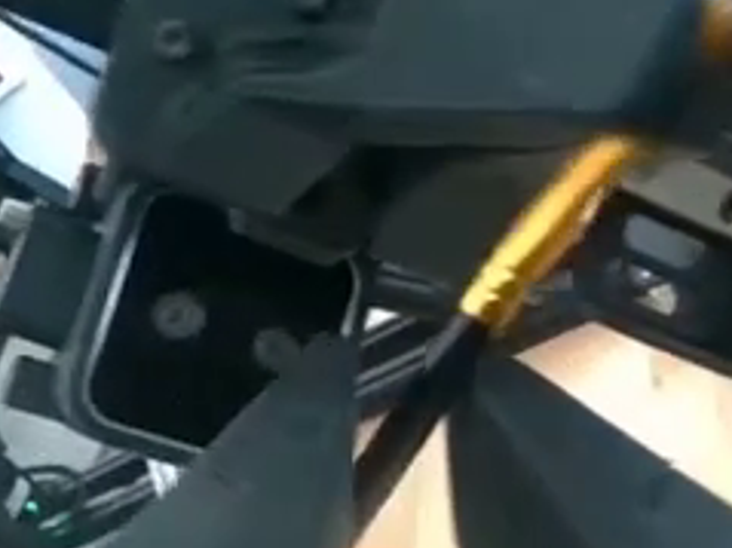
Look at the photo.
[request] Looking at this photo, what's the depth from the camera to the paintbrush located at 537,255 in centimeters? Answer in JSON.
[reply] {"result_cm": 10}
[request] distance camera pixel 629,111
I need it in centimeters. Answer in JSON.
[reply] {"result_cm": 8}
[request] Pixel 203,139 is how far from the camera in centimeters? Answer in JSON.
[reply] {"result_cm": 13}
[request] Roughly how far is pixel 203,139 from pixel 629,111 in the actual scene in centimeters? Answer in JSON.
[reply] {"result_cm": 7}
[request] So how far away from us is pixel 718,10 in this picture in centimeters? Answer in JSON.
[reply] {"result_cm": 8}
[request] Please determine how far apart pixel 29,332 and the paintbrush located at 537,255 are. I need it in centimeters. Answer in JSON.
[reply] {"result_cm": 10}
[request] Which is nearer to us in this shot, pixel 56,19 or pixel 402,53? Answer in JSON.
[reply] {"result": "pixel 402,53"}
